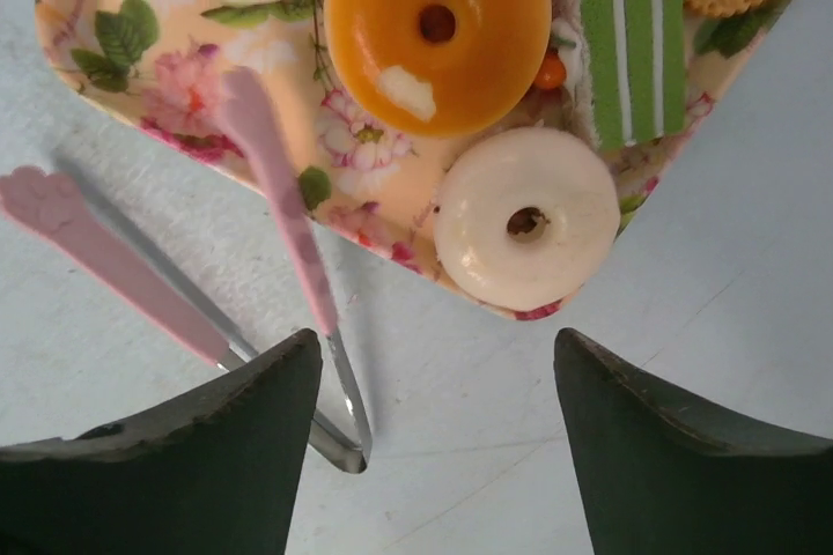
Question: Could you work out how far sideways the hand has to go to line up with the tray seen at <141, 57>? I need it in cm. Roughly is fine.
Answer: 10 cm to the left

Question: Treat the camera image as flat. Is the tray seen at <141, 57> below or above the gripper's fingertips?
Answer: above

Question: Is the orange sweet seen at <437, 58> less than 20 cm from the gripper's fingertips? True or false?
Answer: true

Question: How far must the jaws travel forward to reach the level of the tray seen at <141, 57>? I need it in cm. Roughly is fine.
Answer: 9 cm

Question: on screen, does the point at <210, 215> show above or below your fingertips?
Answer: above

